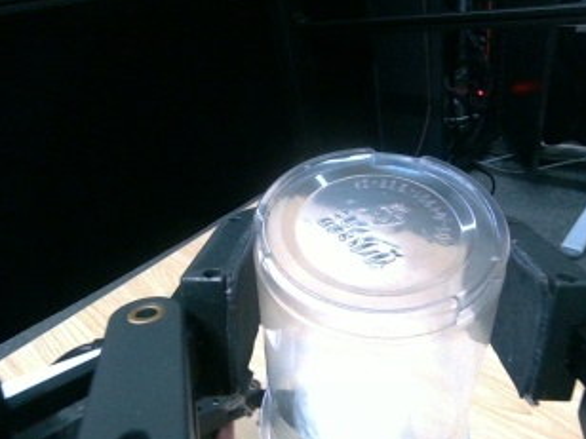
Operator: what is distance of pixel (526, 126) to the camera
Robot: 162.6 cm, roughly.
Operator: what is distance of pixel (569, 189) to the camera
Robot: 163.4 cm, roughly.
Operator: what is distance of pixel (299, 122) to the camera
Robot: 153.4 cm, roughly.
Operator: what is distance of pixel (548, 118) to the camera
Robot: 186.0 cm, roughly.
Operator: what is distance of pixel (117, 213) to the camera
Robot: 118.1 cm, roughly.
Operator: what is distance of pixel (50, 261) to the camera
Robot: 109.1 cm, roughly.
